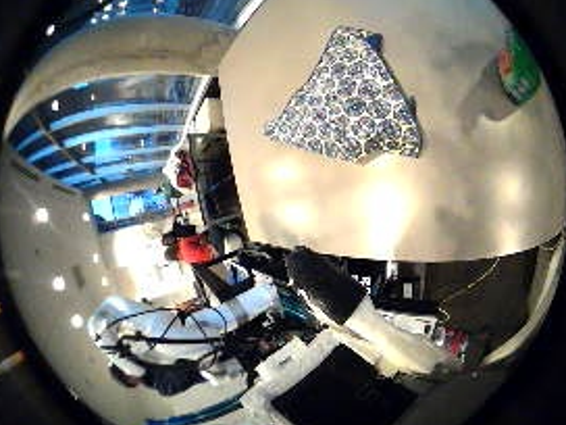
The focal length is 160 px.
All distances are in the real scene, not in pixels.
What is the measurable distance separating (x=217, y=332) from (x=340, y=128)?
0.622 meters

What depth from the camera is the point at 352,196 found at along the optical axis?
1.042 feet

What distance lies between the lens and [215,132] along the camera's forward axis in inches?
72.68

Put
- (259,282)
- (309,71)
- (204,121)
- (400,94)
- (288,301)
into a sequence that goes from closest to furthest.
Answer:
(400,94) < (309,71) < (288,301) < (259,282) < (204,121)

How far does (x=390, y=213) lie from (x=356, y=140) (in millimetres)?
153

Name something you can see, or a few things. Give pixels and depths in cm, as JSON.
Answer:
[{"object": "patterned cloth", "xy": [354, 103], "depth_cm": 21.5}]

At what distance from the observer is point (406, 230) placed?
0.249 m

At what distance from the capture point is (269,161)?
1.602 ft

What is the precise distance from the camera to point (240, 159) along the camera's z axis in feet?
2.031

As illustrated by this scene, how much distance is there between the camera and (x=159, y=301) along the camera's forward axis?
429.7 centimetres

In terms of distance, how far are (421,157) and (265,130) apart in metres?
0.388

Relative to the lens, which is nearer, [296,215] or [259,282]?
[296,215]

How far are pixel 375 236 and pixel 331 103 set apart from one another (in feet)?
0.963

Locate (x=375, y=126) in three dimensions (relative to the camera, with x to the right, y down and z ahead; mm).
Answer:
(144, -130, 198)

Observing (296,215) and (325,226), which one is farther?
(296,215)

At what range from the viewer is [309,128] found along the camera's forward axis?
1.036 ft

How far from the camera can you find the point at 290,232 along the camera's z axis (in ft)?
1.617

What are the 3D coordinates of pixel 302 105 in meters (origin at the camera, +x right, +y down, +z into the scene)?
(0.046, -0.246, 0.312)
